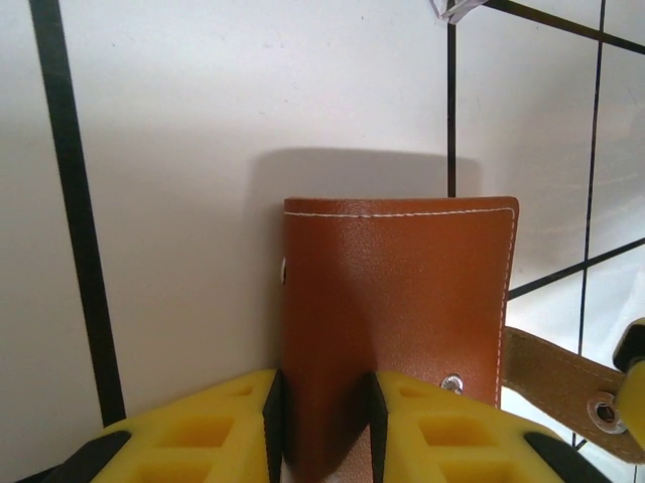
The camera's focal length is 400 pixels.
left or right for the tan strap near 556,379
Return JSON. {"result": "right"}
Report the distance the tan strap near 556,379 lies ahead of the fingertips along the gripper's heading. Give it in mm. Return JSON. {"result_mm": 16}
